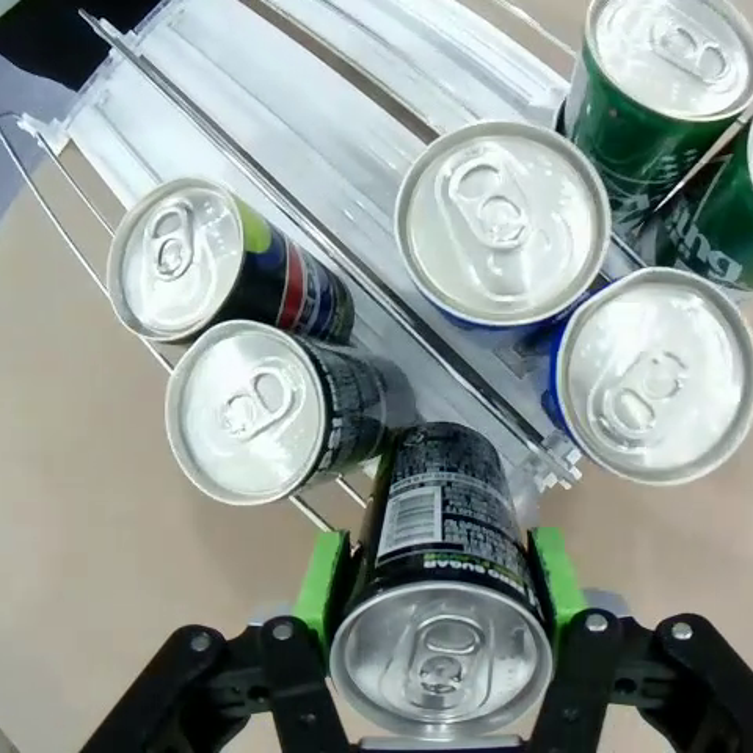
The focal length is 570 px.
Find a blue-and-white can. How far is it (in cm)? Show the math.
Position in the image: (504, 207)
Edges: (396, 225), (609, 225)
Span in pixels = 609 − 396 = 213 px
True span ≈ 5.2 cm
Depth = focal length × true span ÷ span in pixels = 570 × 5.2 ÷ 213 = 13.9 cm
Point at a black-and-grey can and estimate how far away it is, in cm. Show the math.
Position in the image: (273, 411)
Edges: (247, 322), (318, 479)
Span in pixels = √((318 − 247)² + (479 − 322)²) = 172 px
True span ≈ 4.8 cm
Depth = focal length × true span ÷ span in pixels = 570 × 4.8 ÷ 172 = 15.9 cm
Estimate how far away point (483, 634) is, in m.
0.110
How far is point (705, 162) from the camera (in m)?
0.169
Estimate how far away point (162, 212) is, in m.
0.149
